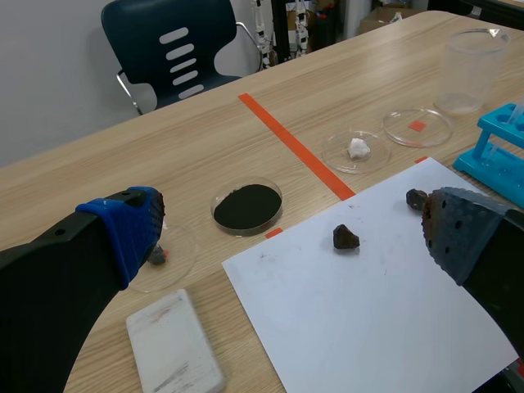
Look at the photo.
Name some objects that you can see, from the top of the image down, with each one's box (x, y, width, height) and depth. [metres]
dark blue chair: [102, 0, 156, 115], 1.100 m
cardboard box: [359, 7, 64, 27], 1.904 m
clear plastic beaker: [435, 28, 75, 87], 0.413 m
blue test tube rack: [454, 104, 70, 104], 0.357 m
petri dish: [382, 107, 71, 40], 0.457 m
petri dish: [322, 131, 69, 43], 0.444 m
white rock: [348, 138, 23, 21], 0.424 m
white paper sheet: [223, 159, 294, 234], 0.297 m
petri dish: [210, 177, 72, 60], 0.391 m
black powder: [214, 184, 68, 45], 0.391 m
dark rock: [406, 189, 21, 22], 0.348 m
petri dish: [129, 221, 68, 72], 0.353 m
dark rock: [333, 224, 26, 26], 0.325 m
dark rock: [148, 245, 18, 20], 0.346 m

